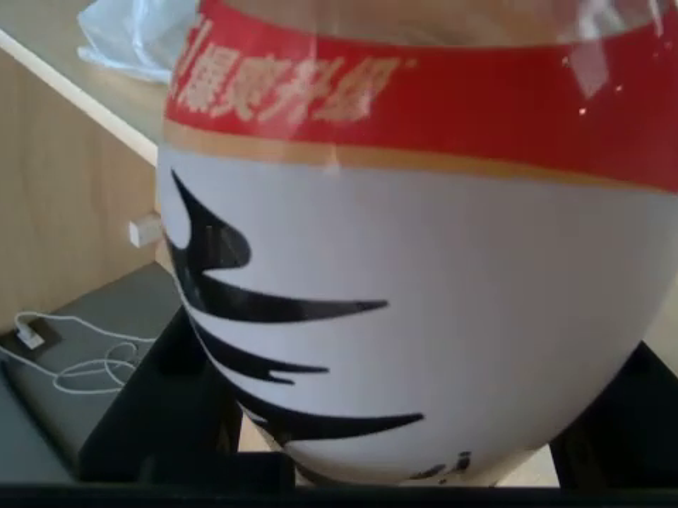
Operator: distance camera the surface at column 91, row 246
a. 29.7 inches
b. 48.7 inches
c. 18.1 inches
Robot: b. 48.7 inches
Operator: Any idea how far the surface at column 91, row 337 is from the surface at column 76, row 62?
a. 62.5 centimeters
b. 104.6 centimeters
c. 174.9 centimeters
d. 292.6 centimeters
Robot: b. 104.6 centimeters
